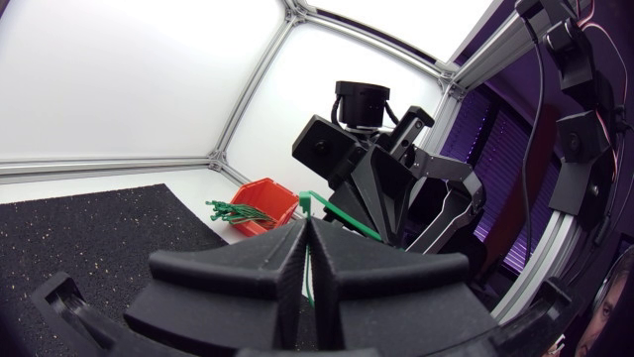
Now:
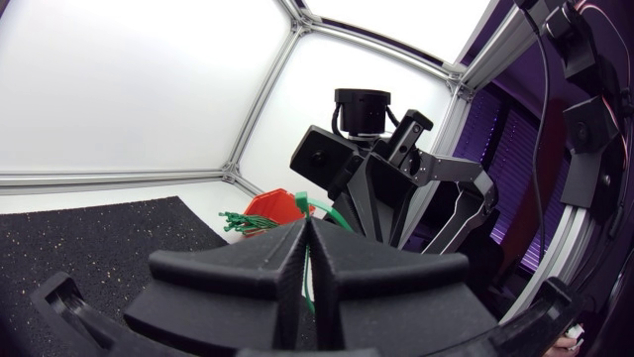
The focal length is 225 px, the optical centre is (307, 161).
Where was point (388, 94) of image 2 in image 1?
[388, 90]
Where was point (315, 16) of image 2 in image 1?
[310, 6]
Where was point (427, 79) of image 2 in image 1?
[419, 76]
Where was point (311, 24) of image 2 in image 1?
[306, 14]
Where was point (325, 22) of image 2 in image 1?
[320, 13]
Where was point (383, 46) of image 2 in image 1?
[377, 40]
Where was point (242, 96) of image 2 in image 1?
[232, 84]
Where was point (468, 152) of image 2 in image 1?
[454, 149]
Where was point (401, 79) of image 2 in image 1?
[393, 75]
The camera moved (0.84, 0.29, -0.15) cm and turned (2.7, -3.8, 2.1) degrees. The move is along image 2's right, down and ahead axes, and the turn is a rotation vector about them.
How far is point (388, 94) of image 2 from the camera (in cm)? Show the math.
In image 1: (388, 90)
Lens distortion: too large to triangulate
Depth ~ 24.8 cm
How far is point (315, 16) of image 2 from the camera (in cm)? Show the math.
In image 1: (310, 6)
Lens distortion: too large to triangulate
Depth ~ 77.5 cm
